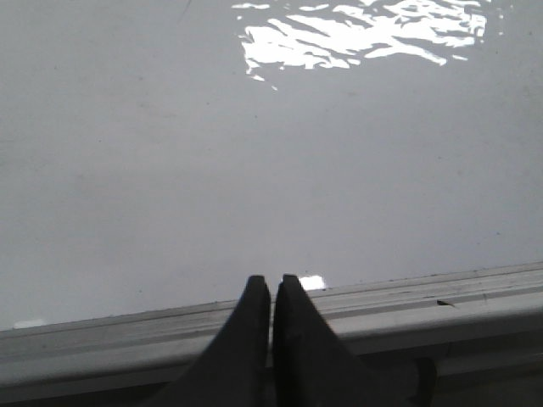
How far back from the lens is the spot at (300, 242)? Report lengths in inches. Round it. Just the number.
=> 7
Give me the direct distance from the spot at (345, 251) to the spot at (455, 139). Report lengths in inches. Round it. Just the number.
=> 3
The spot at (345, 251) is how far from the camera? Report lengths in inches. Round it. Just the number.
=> 7
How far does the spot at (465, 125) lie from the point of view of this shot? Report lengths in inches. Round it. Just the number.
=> 8
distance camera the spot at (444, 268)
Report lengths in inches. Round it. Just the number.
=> 7
